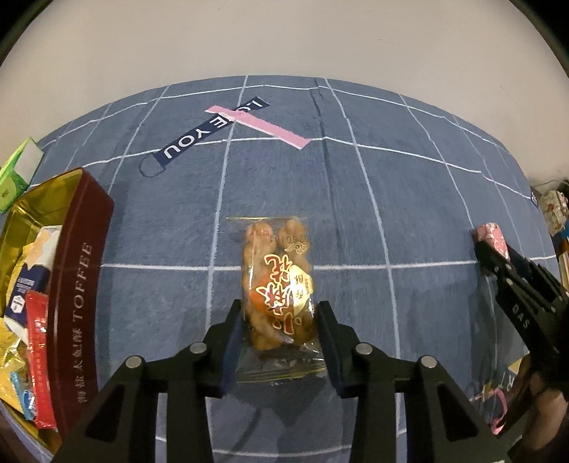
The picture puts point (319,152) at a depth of 7.6 inches.
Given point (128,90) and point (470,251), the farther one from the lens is point (128,90).
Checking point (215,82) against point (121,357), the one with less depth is point (121,357).
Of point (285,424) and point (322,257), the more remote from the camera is point (322,257).
